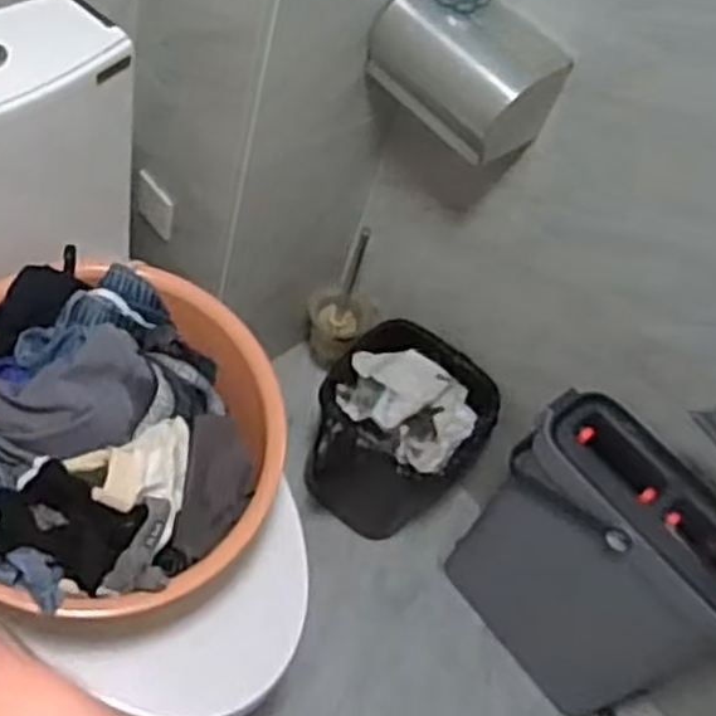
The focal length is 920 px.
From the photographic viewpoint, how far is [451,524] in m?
1.688

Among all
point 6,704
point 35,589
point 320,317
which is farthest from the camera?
point 320,317

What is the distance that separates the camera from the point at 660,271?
46.46 inches

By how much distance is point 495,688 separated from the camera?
153.0cm

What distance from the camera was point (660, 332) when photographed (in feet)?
4.028

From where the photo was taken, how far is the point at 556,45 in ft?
3.599

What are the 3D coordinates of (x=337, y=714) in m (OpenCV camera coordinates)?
(-0.037, 0.525, 1.451)

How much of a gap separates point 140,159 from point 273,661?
0.767 metres

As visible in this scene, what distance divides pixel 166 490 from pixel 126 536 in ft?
0.191

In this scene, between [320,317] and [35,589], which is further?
[320,317]

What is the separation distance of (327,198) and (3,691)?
1.159 m

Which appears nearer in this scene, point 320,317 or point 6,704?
point 6,704

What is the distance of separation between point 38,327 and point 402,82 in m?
0.543

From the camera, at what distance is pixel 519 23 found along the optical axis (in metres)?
1.107

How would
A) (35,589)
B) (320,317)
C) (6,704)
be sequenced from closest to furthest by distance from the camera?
(6,704) → (35,589) → (320,317)

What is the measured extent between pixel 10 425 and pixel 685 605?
2.705 feet

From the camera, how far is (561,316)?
1.334m

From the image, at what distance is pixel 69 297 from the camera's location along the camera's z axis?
0.977m

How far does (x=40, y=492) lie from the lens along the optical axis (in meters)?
0.853

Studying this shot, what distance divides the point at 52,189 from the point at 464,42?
1.753 ft

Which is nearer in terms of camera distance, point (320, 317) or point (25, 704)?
point (25, 704)

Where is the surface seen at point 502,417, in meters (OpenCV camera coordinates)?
(0.221, 0.088, 1.511)

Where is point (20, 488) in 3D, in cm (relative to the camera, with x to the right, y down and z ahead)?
(-31.5, 12.1, 84.5)
